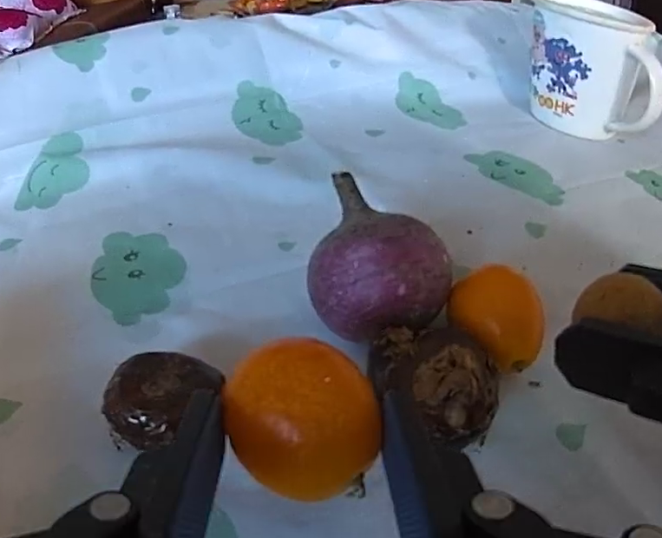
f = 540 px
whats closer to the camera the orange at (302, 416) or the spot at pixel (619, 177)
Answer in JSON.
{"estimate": "orange at (302, 416)"}

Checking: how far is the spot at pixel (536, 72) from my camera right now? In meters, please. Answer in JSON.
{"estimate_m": 0.358}

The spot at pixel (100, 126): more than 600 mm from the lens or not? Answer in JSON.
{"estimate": false}

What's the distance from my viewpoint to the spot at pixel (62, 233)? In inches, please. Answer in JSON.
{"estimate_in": 9.9}

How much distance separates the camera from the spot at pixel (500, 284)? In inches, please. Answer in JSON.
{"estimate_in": 7.0}

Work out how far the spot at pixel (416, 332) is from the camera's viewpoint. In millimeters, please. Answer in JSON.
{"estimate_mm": 171}

